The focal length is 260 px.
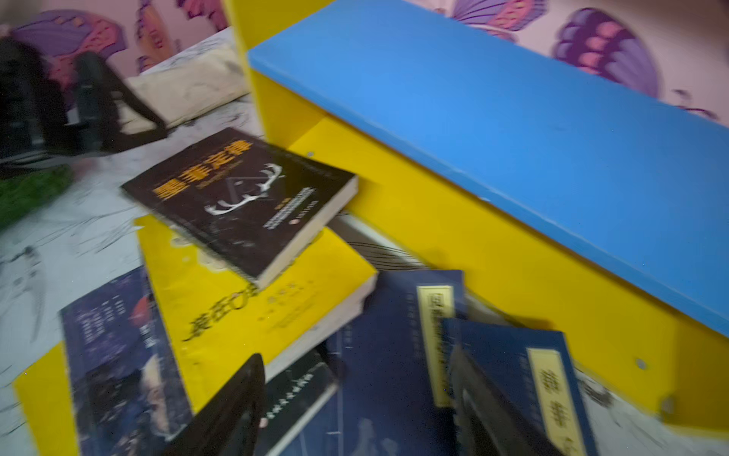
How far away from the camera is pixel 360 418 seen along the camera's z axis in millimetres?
192

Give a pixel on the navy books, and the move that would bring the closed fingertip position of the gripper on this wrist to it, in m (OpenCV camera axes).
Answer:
(398, 356), offset (0.036, 0.057, 0.125)

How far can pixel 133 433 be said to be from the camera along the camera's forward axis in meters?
0.17

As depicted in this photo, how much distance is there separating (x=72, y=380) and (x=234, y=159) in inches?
8.91

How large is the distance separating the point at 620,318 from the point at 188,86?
0.66m

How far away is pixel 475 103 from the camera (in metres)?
0.22

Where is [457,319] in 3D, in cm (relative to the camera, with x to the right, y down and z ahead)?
(9.3, 8.4, 23.8)

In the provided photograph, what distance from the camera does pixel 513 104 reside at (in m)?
0.23

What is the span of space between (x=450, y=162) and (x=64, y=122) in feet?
0.88

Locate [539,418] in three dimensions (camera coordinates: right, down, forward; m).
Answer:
(0.146, 0.148, 0.206)

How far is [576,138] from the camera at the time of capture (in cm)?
20.9

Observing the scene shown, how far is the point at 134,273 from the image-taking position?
0.823 feet

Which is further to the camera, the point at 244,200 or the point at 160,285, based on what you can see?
the point at 244,200

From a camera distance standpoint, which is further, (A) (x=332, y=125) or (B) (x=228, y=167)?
(A) (x=332, y=125)

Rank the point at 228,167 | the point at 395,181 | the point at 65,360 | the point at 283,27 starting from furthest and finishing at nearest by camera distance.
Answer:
the point at 395,181 > the point at 228,167 > the point at 283,27 > the point at 65,360

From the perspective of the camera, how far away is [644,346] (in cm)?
26.3

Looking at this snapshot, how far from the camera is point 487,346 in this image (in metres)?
0.22

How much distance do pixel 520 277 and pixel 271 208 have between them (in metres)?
0.28
